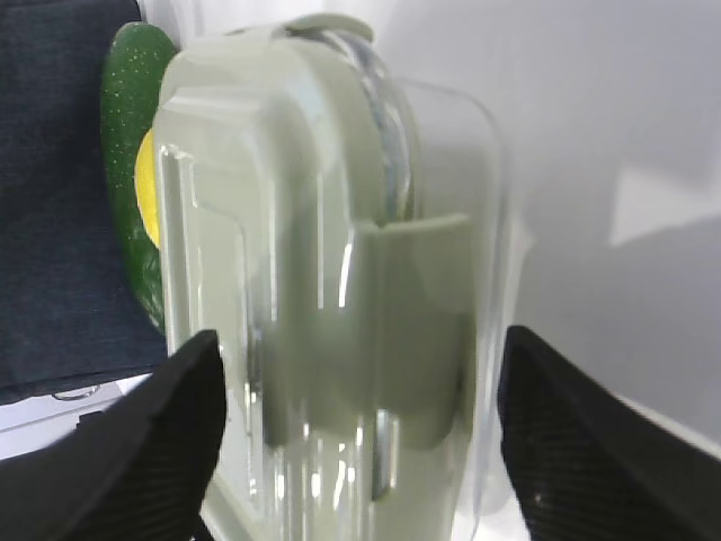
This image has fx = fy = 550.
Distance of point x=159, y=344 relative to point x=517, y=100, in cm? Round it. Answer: 30 centimeters
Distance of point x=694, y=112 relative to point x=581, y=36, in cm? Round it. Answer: 3 centimeters
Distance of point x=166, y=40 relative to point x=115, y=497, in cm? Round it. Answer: 29 centimeters
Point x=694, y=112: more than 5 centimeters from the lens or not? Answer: yep
